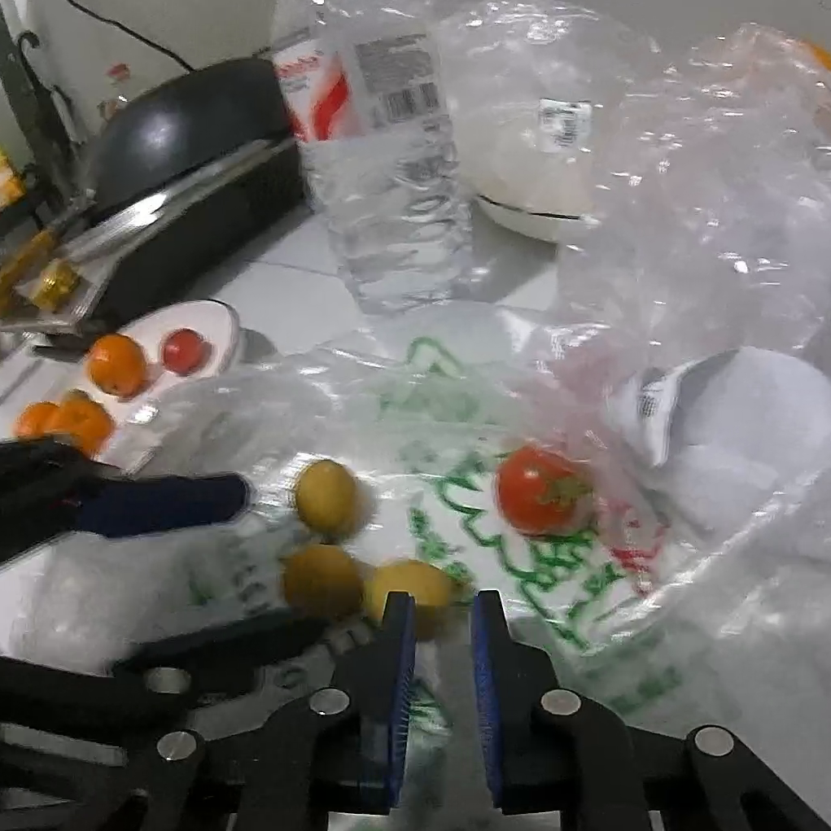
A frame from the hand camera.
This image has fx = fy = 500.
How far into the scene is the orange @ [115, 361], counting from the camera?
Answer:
24.6 cm.
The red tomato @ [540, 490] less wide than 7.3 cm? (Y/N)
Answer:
Y.
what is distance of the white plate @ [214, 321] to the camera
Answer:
That's 26.2 cm.
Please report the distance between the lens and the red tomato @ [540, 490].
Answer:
About 14.7 cm.
